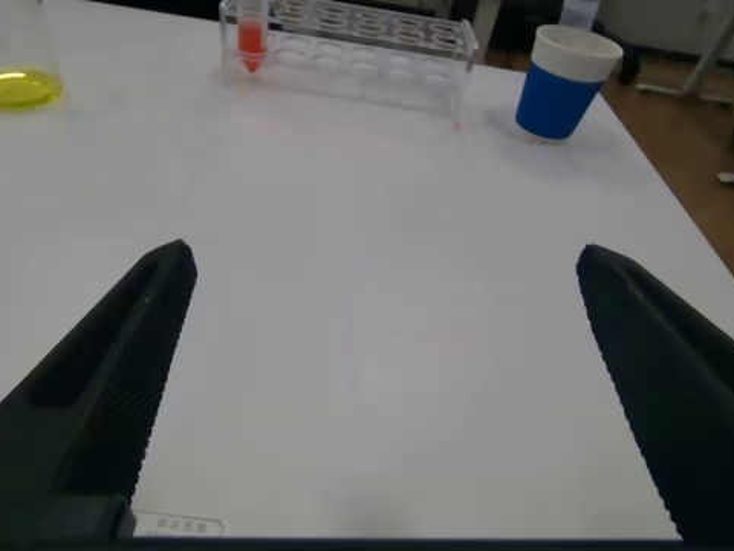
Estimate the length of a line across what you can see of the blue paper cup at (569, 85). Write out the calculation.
Physical span ~ 6.5 cm
Endpoints: (527, 75), (597, 92)
Span in pixels = sqrt((597 - 527)**2 + (92 - 75)**2) = 72 px
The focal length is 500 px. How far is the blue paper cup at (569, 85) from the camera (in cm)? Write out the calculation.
Distance from the camera = focal length * physical span / span in pixels = 500 * 6.5 / 72 = 45.1 cm
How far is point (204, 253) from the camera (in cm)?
32.2
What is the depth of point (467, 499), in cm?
23.1
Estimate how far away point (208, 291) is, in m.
0.299
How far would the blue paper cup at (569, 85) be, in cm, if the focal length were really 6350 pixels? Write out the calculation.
Distance from the camera = focal length * physical span / span in pixels = 6350 * 6.5 / 72 = 573.3 cm
